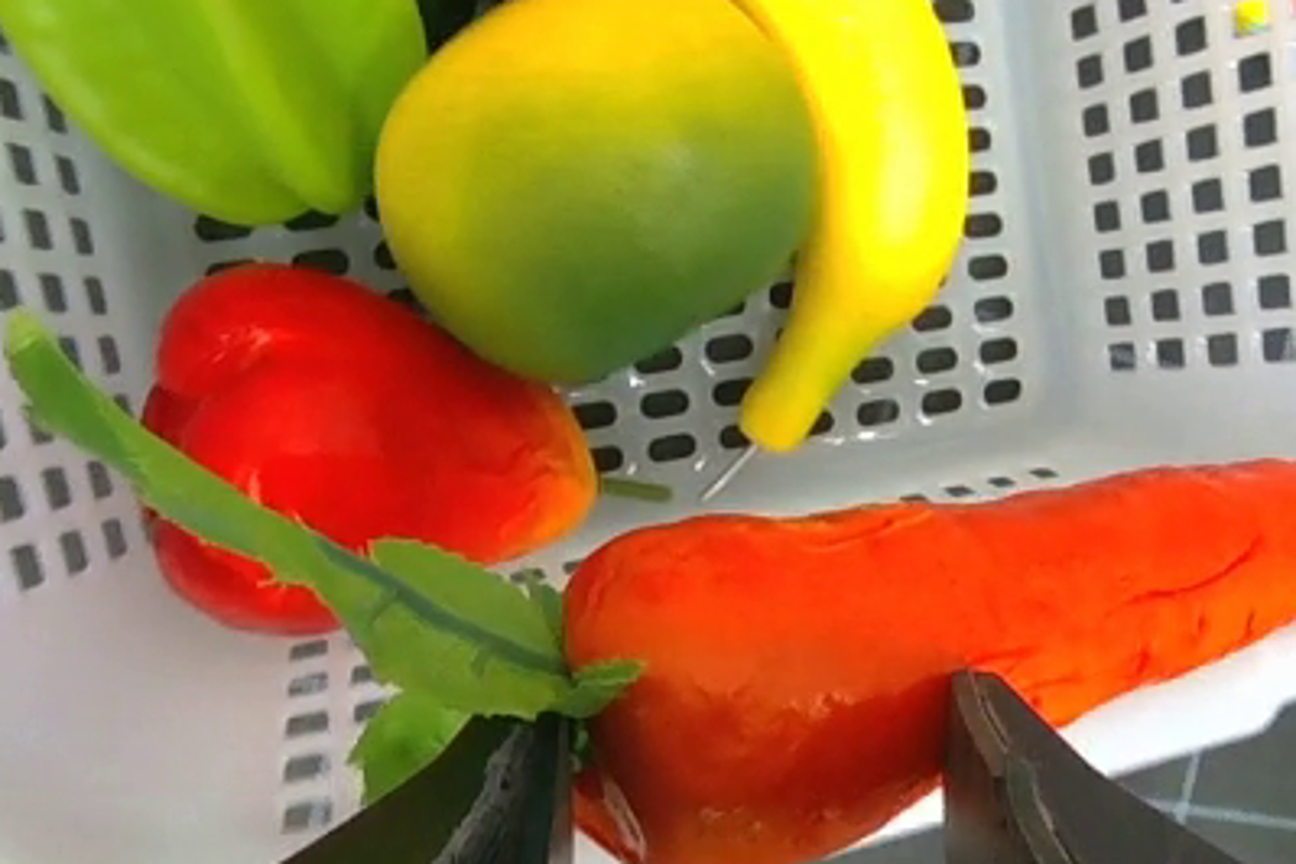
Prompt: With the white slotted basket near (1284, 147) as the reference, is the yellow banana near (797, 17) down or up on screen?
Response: Up

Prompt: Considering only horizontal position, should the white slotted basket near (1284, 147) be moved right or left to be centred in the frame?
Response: Left

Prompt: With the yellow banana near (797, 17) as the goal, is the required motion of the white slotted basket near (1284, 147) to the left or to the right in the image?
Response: Left

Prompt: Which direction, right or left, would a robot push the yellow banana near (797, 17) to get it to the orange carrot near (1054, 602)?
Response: Right

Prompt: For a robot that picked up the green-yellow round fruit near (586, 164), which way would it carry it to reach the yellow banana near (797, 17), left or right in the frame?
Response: Right

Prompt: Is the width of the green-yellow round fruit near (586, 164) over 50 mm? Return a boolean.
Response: True

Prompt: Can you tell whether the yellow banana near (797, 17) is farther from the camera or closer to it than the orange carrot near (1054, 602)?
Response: Farther

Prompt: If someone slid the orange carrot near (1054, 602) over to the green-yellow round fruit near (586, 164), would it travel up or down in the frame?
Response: Up

